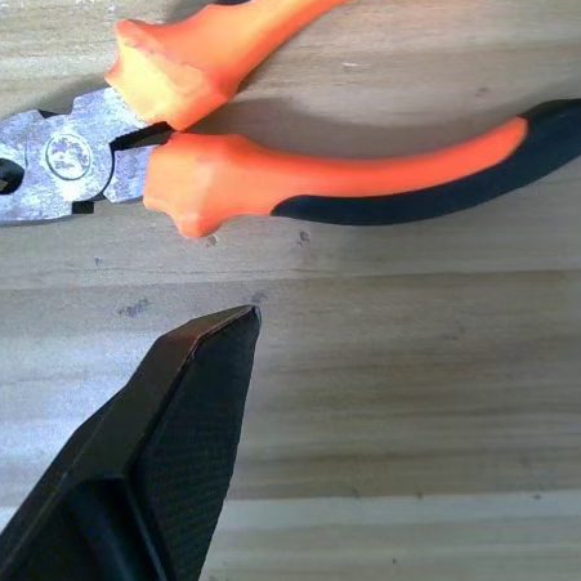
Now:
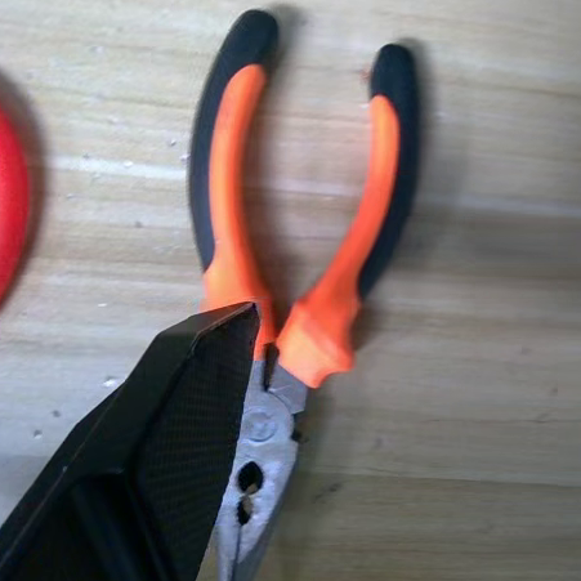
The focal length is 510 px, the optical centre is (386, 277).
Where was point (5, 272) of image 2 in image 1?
out of view
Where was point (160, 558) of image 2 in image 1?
on the gripper
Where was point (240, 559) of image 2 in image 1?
hidden
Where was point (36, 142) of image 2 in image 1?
out of view
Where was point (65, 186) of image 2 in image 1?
out of view
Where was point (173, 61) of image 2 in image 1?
out of view
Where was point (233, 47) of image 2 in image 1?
out of view
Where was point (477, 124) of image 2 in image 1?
out of view
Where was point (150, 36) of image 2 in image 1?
out of view
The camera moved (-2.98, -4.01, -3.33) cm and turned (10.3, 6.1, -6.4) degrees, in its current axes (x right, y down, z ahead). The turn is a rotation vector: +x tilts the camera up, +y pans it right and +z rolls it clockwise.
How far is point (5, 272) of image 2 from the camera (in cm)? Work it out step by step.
Match in image 1: out of view, so can't triangulate
Estimated depth: about 13.4 cm
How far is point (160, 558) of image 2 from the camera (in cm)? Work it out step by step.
Match in image 1: it moves with the camera, so can't triangulate
Estimated depth: about 6.0 cm
